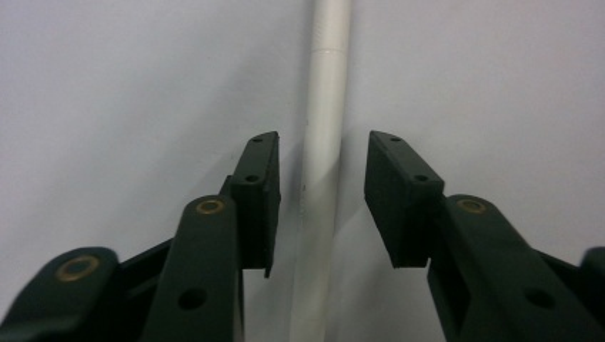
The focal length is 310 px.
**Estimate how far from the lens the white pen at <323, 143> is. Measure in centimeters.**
11

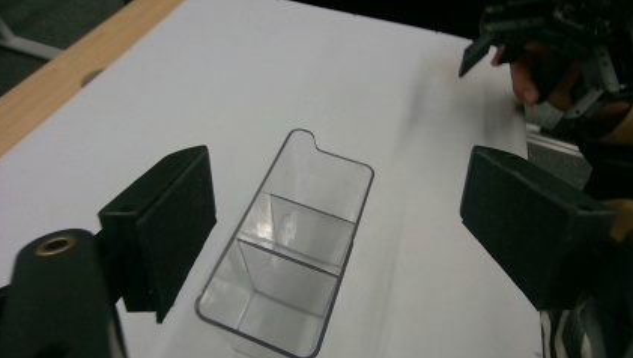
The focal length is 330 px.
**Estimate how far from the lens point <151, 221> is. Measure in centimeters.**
7

